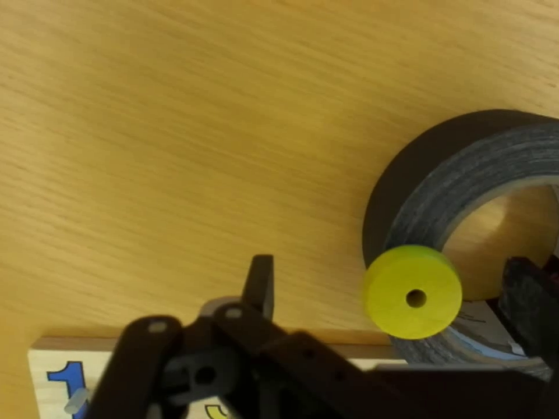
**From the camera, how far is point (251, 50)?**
184 mm

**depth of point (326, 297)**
221 mm

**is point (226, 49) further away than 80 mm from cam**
yes

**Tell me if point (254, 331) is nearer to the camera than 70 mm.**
no

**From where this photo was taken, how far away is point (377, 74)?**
184 mm

